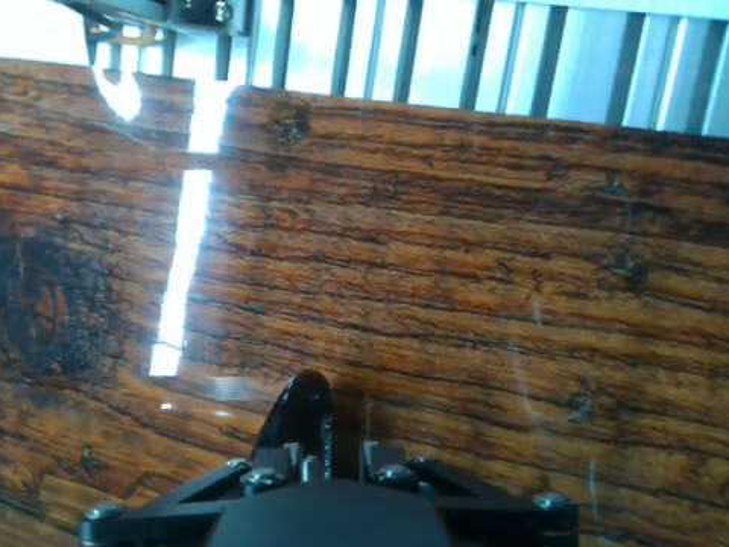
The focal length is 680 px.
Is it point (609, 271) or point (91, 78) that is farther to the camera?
point (91, 78)

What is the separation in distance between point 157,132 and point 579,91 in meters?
0.27

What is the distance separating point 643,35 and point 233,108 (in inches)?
9.48

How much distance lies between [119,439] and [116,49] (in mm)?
275

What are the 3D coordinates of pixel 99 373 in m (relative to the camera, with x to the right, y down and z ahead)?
(-0.193, 0.072, 0.495)

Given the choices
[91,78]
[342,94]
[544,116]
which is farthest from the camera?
[91,78]

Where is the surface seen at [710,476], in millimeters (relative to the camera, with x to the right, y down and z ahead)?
(192, 113, 391)

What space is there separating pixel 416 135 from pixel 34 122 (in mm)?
274

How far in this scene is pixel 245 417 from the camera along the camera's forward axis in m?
0.47

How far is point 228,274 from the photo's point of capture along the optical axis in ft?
1.49

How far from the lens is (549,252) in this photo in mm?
395

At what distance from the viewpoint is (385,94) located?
408 millimetres

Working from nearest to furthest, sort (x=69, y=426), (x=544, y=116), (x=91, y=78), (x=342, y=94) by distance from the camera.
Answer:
(x=544, y=116)
(x=342, y=94)
(x=91, y=78)
(x=69, y=426)

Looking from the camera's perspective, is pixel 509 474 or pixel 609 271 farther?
pixel 509 474

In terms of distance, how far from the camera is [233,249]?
0.45 m

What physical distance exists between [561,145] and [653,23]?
0.07 meters

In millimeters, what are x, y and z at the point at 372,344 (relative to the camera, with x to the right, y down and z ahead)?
(5, 45, 434)

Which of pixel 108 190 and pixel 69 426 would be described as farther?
pixel 69 426

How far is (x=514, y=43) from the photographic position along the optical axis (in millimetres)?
384

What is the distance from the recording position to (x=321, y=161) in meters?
0.42

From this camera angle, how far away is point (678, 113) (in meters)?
0.37

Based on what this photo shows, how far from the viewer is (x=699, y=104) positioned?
364 mm

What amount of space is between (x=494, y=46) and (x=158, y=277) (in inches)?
10.38
